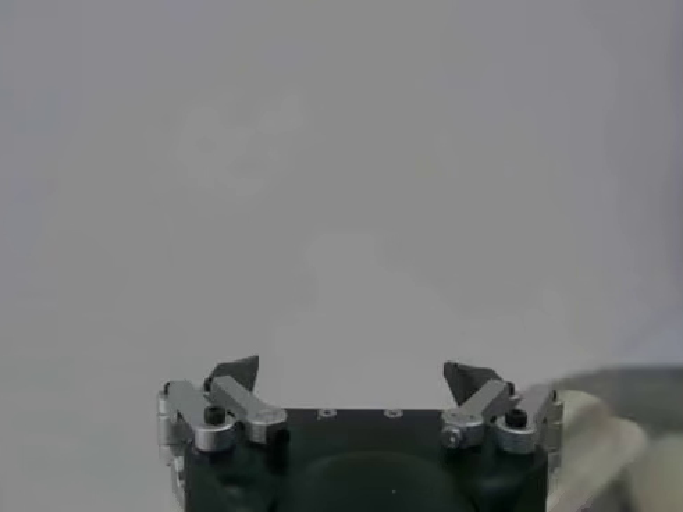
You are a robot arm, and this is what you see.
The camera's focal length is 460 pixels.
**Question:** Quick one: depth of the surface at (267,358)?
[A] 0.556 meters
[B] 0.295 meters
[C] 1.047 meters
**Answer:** A

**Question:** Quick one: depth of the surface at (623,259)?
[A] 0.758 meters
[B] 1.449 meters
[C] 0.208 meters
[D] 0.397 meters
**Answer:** A

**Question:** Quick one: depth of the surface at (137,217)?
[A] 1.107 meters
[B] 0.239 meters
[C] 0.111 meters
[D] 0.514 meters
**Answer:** D

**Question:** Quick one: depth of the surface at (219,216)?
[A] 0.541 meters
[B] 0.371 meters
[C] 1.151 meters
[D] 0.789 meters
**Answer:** A

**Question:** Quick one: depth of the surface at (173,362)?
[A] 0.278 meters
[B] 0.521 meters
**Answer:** B

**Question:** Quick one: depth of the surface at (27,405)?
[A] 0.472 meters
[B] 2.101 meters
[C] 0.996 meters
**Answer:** A

